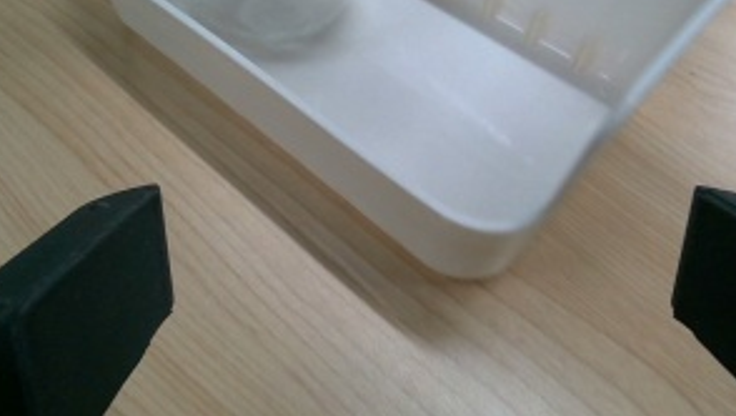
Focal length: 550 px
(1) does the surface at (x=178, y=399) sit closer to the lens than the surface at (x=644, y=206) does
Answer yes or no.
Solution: Yes
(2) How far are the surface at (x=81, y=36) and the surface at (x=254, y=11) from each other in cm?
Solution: 9.6cm
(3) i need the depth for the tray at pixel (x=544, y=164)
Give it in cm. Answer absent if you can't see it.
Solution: 21.7cm
